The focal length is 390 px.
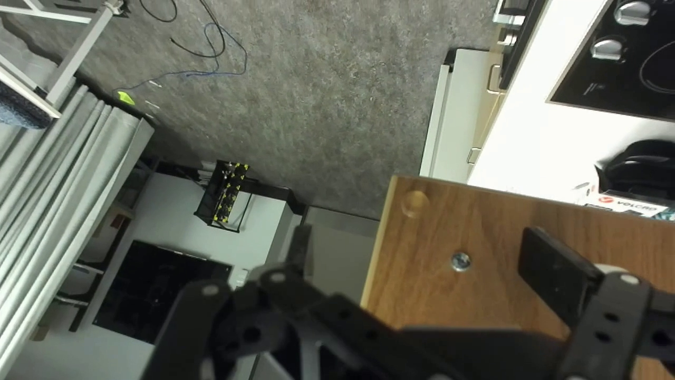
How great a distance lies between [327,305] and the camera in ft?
0.314

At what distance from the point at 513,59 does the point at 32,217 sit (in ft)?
9.019

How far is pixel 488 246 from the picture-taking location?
161mm

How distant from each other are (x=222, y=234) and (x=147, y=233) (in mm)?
630

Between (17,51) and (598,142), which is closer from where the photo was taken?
(598,142)

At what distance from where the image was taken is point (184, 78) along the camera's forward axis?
238.7 centimetres

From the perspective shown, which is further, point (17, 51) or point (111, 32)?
point (17, 51)

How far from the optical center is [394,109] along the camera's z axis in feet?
6.974

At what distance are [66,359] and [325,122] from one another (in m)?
2.648

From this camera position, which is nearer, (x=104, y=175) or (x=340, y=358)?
(x=340, y=358)

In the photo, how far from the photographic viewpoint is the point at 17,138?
232.5cm

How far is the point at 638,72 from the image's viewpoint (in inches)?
28.40

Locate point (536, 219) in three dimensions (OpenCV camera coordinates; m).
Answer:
(0.084, 0.012, 0.164)

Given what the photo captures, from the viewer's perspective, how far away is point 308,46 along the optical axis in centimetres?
184.5

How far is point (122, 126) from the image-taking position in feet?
9.076

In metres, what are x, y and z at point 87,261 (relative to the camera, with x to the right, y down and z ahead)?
(-1.930, 0.547, 2.976)

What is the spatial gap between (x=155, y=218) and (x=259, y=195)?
910 mm

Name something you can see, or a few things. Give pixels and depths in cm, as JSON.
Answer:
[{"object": "wooden cabinet panel", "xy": [432, 221], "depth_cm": 16.7}]
